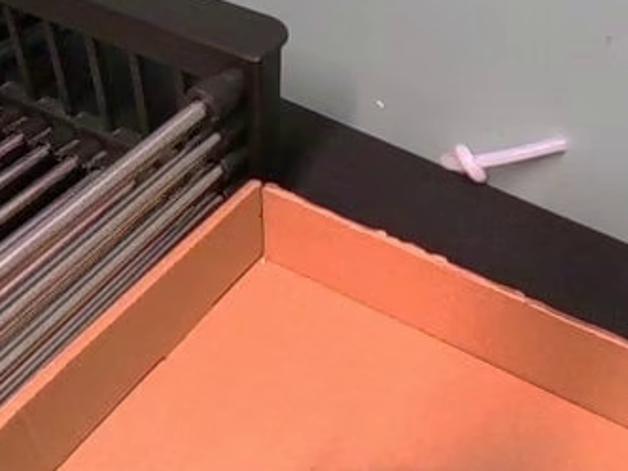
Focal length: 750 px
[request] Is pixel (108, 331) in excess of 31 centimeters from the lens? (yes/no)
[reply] No
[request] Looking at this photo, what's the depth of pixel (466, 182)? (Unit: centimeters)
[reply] About 37.1 centimeters
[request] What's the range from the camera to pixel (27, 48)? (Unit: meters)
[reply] About 0.353 meters
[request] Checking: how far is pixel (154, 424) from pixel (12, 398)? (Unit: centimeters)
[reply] About 5.4 centimeters
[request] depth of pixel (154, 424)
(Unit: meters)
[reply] About 0.262 meters
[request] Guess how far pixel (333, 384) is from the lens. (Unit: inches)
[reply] About 10.9 inches
